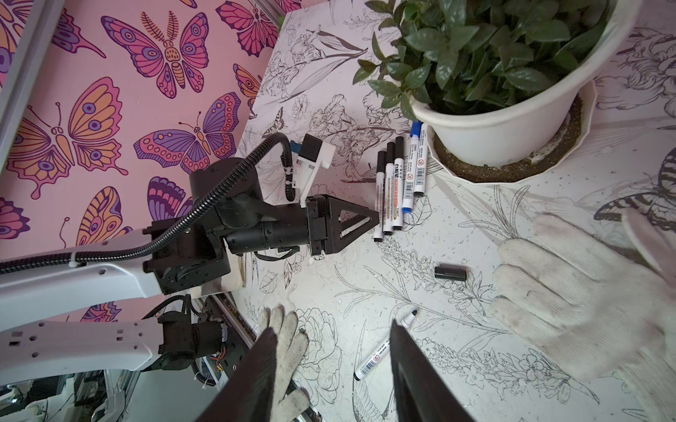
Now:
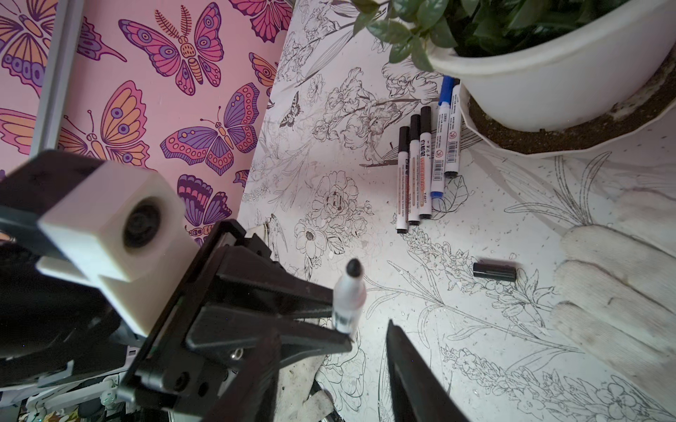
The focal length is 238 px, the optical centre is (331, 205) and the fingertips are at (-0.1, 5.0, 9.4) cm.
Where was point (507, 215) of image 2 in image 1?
[460, 229]
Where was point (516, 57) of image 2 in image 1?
[470, 118]
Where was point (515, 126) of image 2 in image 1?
[467, 161]
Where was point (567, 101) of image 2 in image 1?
[502, 149]
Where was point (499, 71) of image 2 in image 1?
[459, 125]
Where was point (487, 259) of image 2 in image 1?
[445, 264]
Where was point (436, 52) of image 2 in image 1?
[415, 104]
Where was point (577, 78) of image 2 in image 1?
[507, 134]
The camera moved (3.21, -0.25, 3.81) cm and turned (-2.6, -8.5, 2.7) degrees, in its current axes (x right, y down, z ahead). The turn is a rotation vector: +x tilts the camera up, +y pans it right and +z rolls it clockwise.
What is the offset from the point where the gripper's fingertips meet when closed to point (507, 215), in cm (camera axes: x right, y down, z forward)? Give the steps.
Same point in image 1: (460, 229)
Lens distortion: small
With the camera's turn undone = (460, 229) rotated by (2.6, 8.5, -2.7) degrees = (510, 212)
Disparity in x = 510 - 507 = 3 px, too small to triangulate
Depth by eye ≈ 23.8 cm
Right of the camera = (x - centre x) · depth / focal length = (507 - 331) · 23.8 / 238 = 17.6 cm
Down from the camera = (y - centre y) · depth / focal length = (215 - 205) · 23.8 / 238 = 1.0 cm
Offset = (right, down, depth) - fingertips = (17.6, 1.0, 23.8) - (-0.1, 5.0, 9.4) = (17.7, -4.0, 14.4) cm
If I closed now, would that point be between the fingertips? no
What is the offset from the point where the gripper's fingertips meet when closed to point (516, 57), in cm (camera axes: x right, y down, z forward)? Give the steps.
Same point in image 1: (470, 118)
Lens distortion: small
With the camera's turn undone = (470, 118) rotated by (2.6, 8.5, -2.7) degrees = (520, 87)
Disparity in y = 87 - 57 = 30 px
Pixels from centre = 87 - 205 = -118 px
Depth = (focal length · move down - pixels from centre · move ahead) / disparity = (238 · (-0.25) - (-118) · 3.81) / 30 = (-59.5 - (-449.58)) / 30 = 390.08 / 30 = 13.0 cm
Right of the camera ≈ 10.1 cm
Down from the camera ≈ -7.6 cm
Offset = (right, down, depth) - fingertips = (10.1, -7.6, 13.0) - (-0.1, 5.0, 9.4) = (10.2, -12.6, 3.6) cm
If I closed now, would that point be between the fingertips? no
